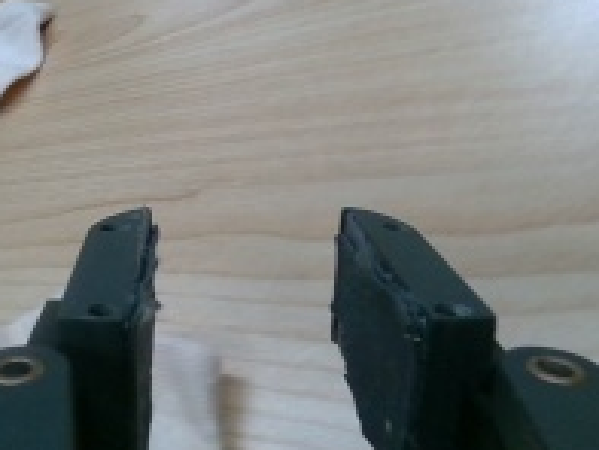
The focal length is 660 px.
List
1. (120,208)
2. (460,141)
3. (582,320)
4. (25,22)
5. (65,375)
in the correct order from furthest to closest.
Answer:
(25,22) → (120,208) → (460,141) → (582,320) → (65,375)

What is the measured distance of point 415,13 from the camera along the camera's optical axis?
0.21 meters

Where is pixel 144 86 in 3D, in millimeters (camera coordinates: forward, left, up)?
(236, 57, 50)

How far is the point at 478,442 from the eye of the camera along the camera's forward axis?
8.0 cm

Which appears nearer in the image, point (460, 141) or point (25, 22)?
point (460, 141)

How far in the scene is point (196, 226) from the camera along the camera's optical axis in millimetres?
188

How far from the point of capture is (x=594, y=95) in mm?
176

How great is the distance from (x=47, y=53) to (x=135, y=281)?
226mm

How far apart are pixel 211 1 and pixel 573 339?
18.1 centimetres

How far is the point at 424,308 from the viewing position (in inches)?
3.03

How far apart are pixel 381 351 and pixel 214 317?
87mm

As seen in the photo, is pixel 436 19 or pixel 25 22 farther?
pixel 25 22

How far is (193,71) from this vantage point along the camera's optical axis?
9.15 inches

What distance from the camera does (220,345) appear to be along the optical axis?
16.3 cm

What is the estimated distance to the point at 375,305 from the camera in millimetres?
89

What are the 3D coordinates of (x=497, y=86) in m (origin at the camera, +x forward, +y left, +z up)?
(0.187, -0.052, 0.037)

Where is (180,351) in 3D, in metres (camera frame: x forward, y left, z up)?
(0.165, 0.030, -0.032)

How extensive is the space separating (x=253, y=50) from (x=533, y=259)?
0.12 metres

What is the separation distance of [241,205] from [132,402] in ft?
0.39

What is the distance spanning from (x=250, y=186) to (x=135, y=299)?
0.383ft

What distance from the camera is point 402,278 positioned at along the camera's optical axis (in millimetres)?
83

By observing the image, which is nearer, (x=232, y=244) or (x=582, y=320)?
(x=582, y=320)

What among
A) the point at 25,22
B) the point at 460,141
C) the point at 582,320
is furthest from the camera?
the point at 25,22
